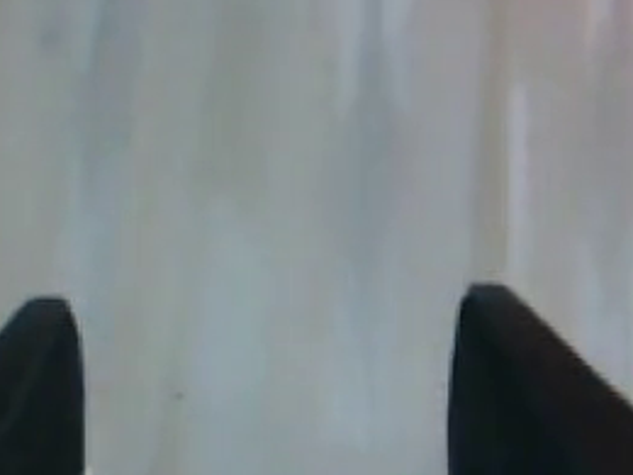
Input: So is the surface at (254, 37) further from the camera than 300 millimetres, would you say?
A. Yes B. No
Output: B
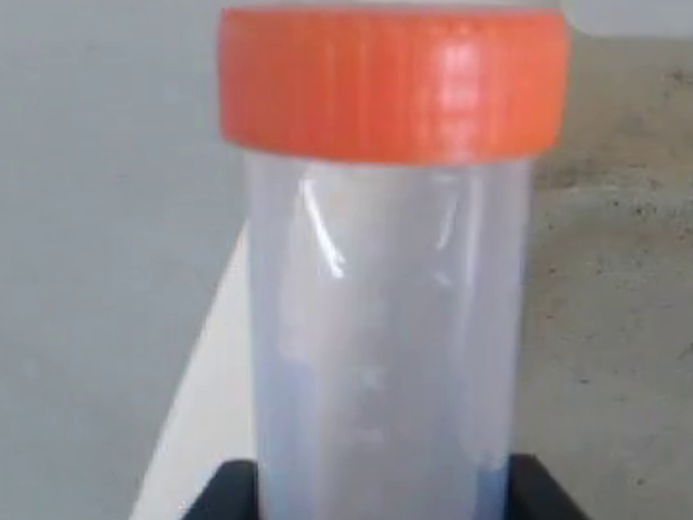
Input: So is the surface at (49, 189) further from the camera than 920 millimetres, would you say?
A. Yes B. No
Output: B
